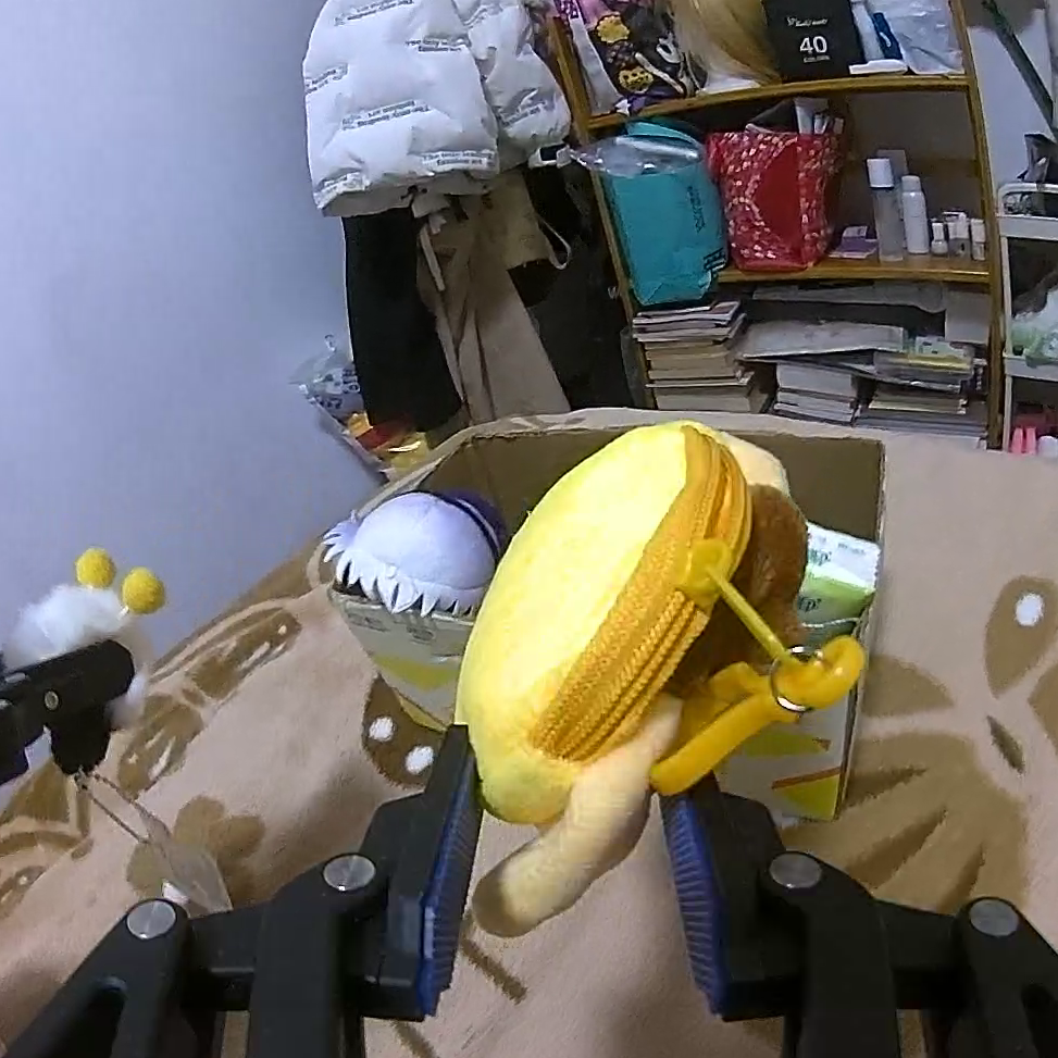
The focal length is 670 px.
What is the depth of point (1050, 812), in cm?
22.9
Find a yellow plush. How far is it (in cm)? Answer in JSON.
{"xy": [612, 649], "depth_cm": 9.2}
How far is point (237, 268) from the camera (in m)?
1.13
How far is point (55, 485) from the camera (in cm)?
94.5
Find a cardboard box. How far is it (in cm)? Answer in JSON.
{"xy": [793, 767], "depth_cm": 25.3}
